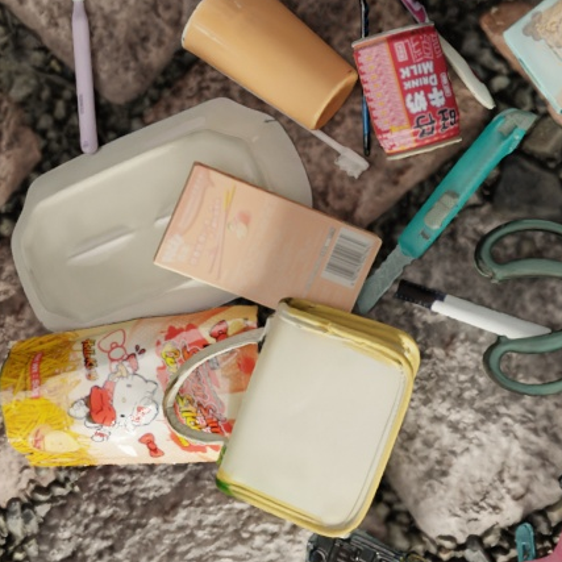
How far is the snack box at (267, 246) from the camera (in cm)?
93.4
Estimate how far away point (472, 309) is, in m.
0.929
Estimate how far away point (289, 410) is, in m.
0.899
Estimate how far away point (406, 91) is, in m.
0.887
